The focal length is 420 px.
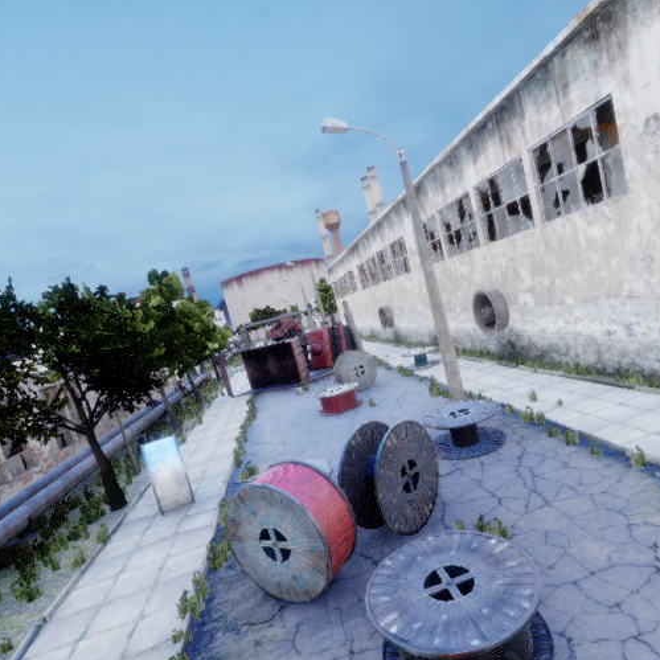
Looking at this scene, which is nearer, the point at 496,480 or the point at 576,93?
the point at 496,480

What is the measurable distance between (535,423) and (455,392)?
378 centimetres

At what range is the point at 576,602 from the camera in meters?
5.08

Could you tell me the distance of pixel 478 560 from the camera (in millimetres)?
5149

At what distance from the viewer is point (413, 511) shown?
761cm

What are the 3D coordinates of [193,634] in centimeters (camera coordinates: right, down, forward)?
(-216, 489, 662)

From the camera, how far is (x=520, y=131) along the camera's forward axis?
14.9 m

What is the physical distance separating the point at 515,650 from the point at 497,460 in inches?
225

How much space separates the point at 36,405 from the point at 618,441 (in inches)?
584

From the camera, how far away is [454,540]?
568cm

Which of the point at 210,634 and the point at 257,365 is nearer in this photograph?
the point at 210,634

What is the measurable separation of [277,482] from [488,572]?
3291mm

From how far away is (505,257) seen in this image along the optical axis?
17.5 metres

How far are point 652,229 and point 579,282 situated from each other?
3.15 meters

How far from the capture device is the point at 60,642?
744cm

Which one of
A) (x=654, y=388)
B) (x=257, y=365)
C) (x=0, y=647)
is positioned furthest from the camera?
(x=257, y=365)

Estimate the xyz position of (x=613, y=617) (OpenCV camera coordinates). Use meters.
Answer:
(3.44, 3.48, 4.72)

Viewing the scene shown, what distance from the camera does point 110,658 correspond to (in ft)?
21.8

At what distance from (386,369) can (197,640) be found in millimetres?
19554

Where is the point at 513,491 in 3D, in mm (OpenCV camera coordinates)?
(3707, 3252, 8099)

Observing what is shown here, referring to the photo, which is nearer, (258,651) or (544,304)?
(258,651)

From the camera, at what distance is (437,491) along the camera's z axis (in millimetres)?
8275

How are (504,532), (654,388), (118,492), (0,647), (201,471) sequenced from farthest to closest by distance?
(201,471), (118,492), (654,388), (0,647), (504,532)
